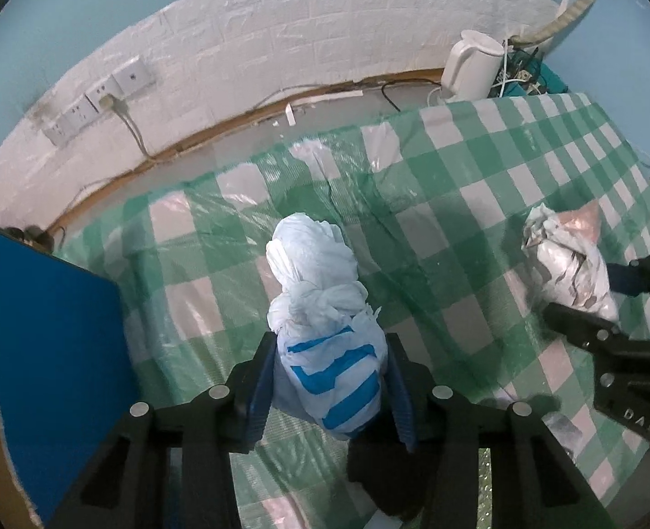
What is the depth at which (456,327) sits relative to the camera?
0.513ft

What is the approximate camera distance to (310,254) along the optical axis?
4.15 inches

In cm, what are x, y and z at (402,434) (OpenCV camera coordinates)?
(2.3, 5.1, 7.0)

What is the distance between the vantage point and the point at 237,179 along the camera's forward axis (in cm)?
16.6

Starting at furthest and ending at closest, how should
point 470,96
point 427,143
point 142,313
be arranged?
point 470,96 → point 427,143 → point 142,313

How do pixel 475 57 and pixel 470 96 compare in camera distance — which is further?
pixel 470 96

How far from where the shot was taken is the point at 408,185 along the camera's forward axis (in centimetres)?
17.8

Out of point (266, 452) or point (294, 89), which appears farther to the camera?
point (294, 89)

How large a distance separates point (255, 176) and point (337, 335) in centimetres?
11.8

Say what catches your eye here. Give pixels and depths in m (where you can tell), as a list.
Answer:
- blue board [50,347]
- white kettle [471,66]: 0.481 m

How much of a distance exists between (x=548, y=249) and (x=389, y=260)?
0.311 feet

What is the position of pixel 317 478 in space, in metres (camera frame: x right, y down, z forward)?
(-0.005, 0.119, 0.122)

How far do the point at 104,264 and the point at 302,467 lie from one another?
19.6 centimetres

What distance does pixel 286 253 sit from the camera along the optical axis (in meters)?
0.107

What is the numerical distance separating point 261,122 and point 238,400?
755 millimetres

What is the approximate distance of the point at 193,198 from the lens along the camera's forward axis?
0.166m

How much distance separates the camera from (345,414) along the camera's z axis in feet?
0.281

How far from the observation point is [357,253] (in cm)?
16.7
